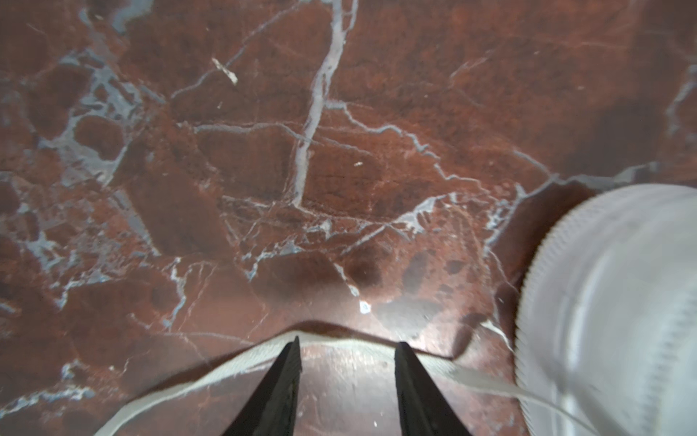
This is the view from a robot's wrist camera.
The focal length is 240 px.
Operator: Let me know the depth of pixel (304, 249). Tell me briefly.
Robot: About 11.2 cm from the camera.
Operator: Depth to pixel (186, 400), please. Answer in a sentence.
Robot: It's 12.4 cm away.
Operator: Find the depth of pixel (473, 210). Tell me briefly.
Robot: Around 11.0 cm.
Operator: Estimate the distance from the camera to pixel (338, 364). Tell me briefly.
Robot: Roughly 12.1 cm from the viewpoint.
